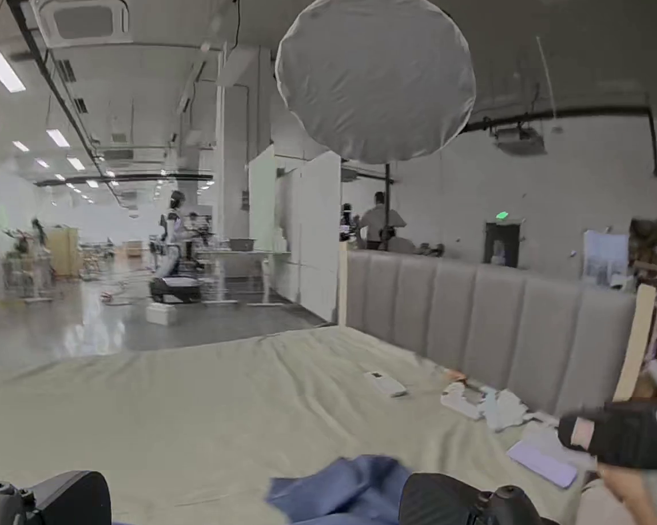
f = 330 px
pixel <258, 369> depth beyond pixel <309, 515> = 55.7 cm
depth order pixel <332, 344> vs pixel <85, 438> - farther = Pixel <332, 344>
sensor-to-pixel <350, 74> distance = 127.3 cm
closest between pixel <337, 337> and pixel <112, 423> = Pixel <112, 423>
straight-line distance pixel <332, 344> to pixel <258, 369> = 32.3 cm
